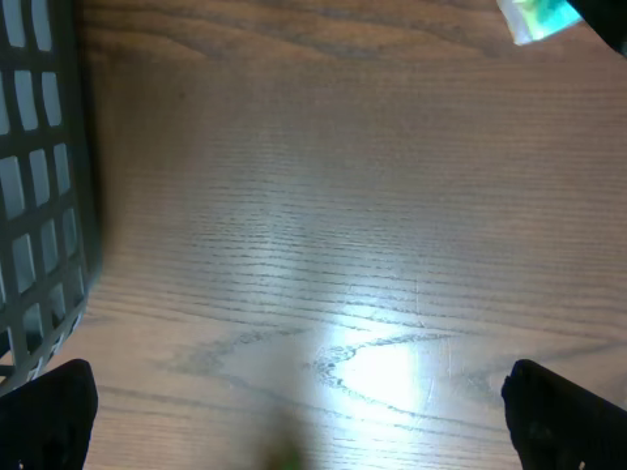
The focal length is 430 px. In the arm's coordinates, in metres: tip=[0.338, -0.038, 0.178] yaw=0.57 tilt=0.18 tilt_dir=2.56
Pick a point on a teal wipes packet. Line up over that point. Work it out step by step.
Teal wipes packet: at (532, 21)
Spot straight below the gripper: (316, 204)
Offset right in the image ≈ 0.105 m
Offset up in the image ≈ 0.103 m
Image right, in the arm's axes = (cos(yaw), sin(yaw)) = (cos(0.57), sin(0.57)) = (0.842, 0.540)
Image up, in the arm's axes = (-sin(yaw), cos(yaw)) = (-0.540, 0.842)
Move = offset right × image right + offset up × image up = 0.105 × (0.842, 0.540) + 0.103 × (-0.540, 0.842) = (0.033, 0.143) m
Target = tip + move = (0.338, -0.038) + (0.033, 0.143) = (0.371, 0.105) m
Distance to move = √(0.033² + 0.143²) = 0.147 m
Lined up to begin with (within 0.02 m)? 0.147 ≥ 0.02, so no
